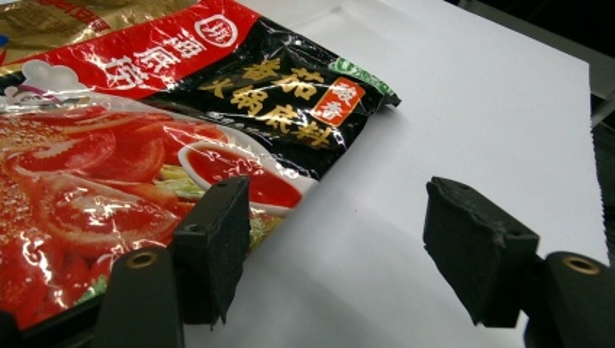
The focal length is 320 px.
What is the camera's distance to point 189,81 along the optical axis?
173 millimetres

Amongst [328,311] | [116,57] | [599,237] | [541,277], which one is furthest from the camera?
[599,237]

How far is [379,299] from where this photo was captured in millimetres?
136

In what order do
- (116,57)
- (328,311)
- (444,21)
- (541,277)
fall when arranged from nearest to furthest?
(541,277)
(328,311)
(116,57)
(444,21)

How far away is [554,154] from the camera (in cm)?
23.1

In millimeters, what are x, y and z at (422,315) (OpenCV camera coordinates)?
(50, 61, 134)

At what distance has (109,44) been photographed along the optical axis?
0.165 m

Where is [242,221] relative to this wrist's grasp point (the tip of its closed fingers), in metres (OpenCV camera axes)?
(-0.026, 0.006, -0.027)

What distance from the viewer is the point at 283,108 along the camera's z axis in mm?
165

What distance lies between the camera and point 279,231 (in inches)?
5.84

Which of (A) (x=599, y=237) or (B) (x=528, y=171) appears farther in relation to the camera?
(B) (x=528, y=171)

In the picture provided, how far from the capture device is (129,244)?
0.094 metres

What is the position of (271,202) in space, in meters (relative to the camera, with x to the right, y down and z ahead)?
(-0.014, 0.011, 0.124)

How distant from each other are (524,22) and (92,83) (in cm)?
173.5

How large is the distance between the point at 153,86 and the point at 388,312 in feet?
0.520

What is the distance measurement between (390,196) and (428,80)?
0.456 ft

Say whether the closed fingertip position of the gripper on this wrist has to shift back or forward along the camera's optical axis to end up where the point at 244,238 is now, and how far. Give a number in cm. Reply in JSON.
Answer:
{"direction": "back", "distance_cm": 2.6}

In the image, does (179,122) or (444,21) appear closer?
(179,122)

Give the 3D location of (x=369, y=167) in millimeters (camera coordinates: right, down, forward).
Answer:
(37, -4, 186)

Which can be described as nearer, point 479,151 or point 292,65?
point 292,65

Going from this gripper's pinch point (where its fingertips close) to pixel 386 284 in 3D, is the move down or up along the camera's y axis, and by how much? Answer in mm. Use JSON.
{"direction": "down", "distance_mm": 43}

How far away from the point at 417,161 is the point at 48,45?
21.0 cm

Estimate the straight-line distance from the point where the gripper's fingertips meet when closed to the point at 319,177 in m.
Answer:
0.027

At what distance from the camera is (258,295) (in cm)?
12.8

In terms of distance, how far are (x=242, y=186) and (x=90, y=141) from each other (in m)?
0.067

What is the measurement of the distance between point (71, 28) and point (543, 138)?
322mm

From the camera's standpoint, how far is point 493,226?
0.227ft
